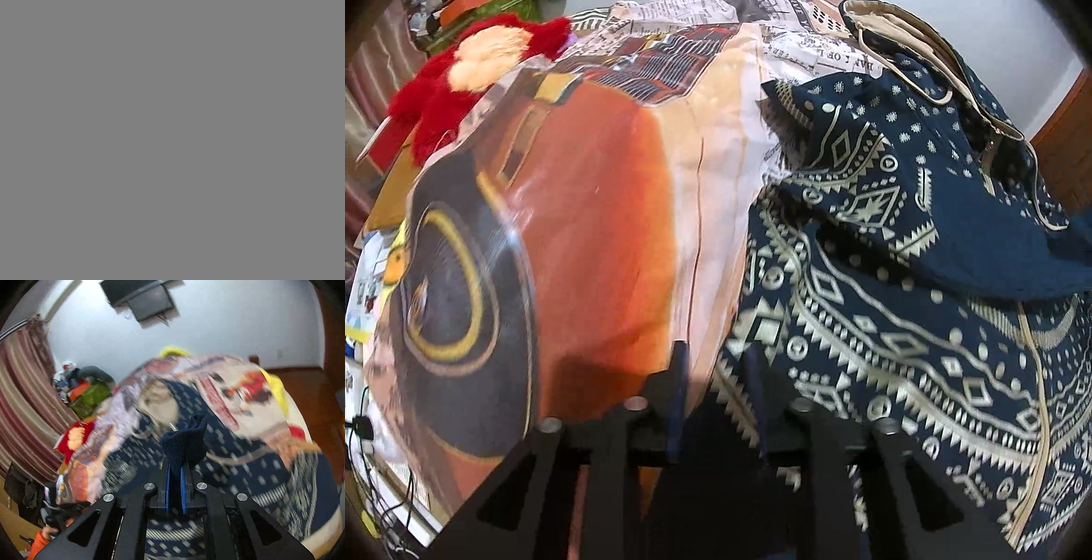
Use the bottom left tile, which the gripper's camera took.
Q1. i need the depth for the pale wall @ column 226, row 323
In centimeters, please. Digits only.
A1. 92.8

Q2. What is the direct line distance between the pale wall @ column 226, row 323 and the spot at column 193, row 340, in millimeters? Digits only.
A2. 396

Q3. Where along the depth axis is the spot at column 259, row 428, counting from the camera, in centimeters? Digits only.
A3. 23.7

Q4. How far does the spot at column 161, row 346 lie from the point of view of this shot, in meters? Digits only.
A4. 1.226

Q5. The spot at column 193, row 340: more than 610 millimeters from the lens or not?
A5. yes

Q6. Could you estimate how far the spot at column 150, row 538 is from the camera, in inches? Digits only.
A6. 6.5

